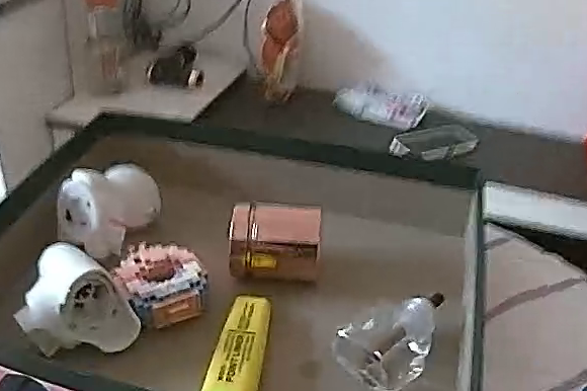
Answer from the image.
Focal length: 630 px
Question: If this photo were flipped top-to-bottom, on which side of centre would the pink block donut be: right or left?
Answer: left

Question: If the camera rolled a half turn around its lens axis, which side of the image would the pink block donut be on, right or left?
Answer: right

